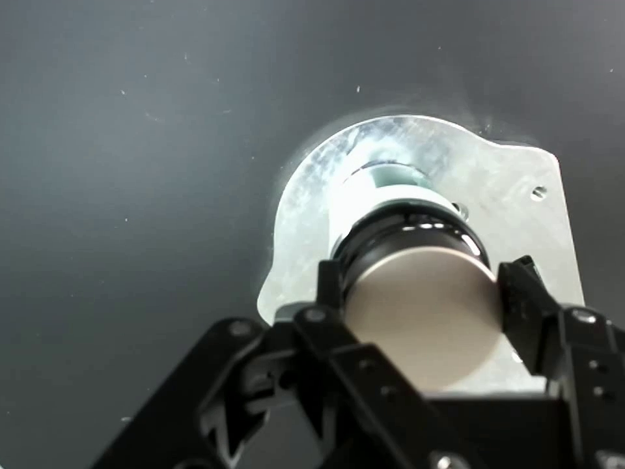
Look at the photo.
1. What's the range from the camera to the silver plate at (529, 228)? Roughly is fine. Tell me briefly.
Seen from the camera, the silver plate at (529, 228) lies at a depth of 10 inches.
2. What's the range from the camera to point (589, 245)? Roughly is fine. Tell me briefly.
Seen from the camera, point (589, 245) lies at a depth of 11 inches.
3. What's the range from the camera to point (260, 203)? Roughly is fine. Tell me briefly.
Seen from the camera, point (260, 203) lies at a depth of 11 inches.
4. What's the range from the camera to the black table at (112, 196)? Roughly is fine. Tell me briefly.
Seen from the camera, the black table at (112, 196) lies at a depth of 11 inches.
5. What's the range from the camera to point (460, 238)? Roughly is fine. Tell me briefly.
Seen from the camera, point (460, 238) lies at a depth of 6 inches.
